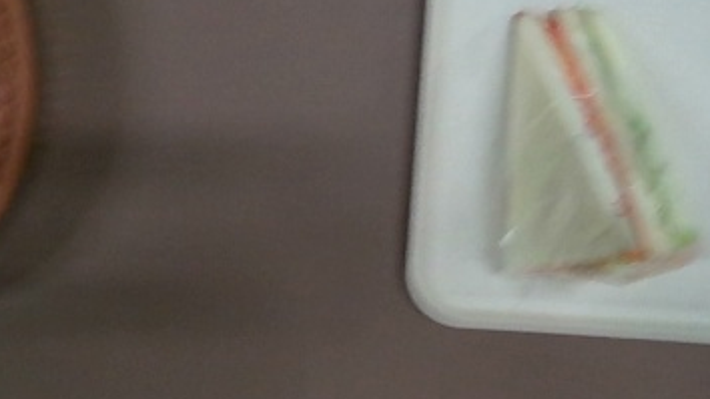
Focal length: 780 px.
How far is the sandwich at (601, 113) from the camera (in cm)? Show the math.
Physical span ≈ 14.5 cm
Endpoints: (598, 273), (603, 16)
Span in the image = sqrt((603 - 598)^2 + (273 - 16)^2) = 257 px
Depth = focal length * physical span / span in the image = 780 * 14.5 / 257 = 44.0 cm
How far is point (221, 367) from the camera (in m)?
0.48
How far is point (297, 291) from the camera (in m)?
0.47
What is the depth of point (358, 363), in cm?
47.1
